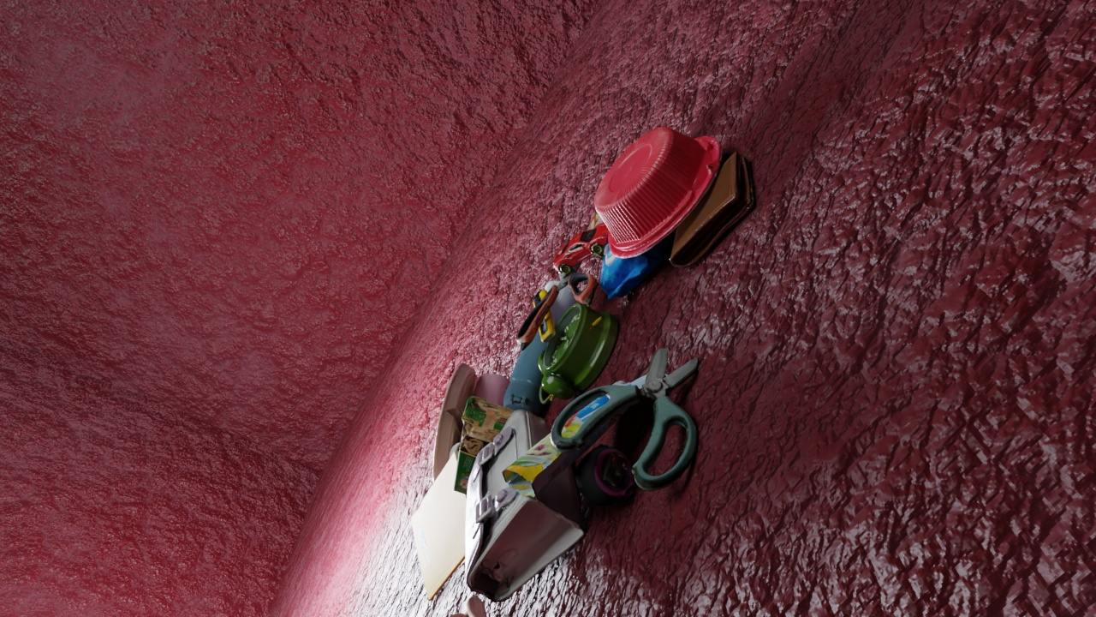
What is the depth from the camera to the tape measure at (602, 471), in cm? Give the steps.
Edges: (602, 444), (602, 505)
True span parallel to the image plane ≈ 6.2 cm
Span in pixels = 505 - 444 = 61 px
Focal length ≈ 790 px
Distance from the camera = focal length * true span / span in pixels = 790 * 6.2 / 61 = 80.3 cm
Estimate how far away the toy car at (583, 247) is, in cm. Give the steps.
Edges: (552, 262), (608, 235)
True span parallel to the image plane ≈ 8.6 cm
Span in pixels = sqrt((608 - 552)^2 + (262 - 235)^2) = 62 px
Distance from the camera = focal length * true span / span in pixels = 790 * 8.6 / 62 = 109.6 cm
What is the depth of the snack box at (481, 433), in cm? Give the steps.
Edges: (502, 405), (454, 490)
True span parallel to the image plane ≈ 13.6 cm
Span in pixels = sqrt((502 - 454)^2 + (490 - 405)^2) = 98 px
Distance from the camera = focal length * true span / span in pixels = 790 * 13.6 / 98 = 109.6 cm
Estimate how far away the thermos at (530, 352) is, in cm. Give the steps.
Edges: (561, 279), (527, 411)
True span parallel to the image plane ≈ 20.8 cm
Span in pixels = sqrt((561 - 527)^2 + (411 - 279)^2) = 136 px
Distance from the camera = focal length * true span / span in pixels = 790 * 20.8 / 136 = 120.8 cm
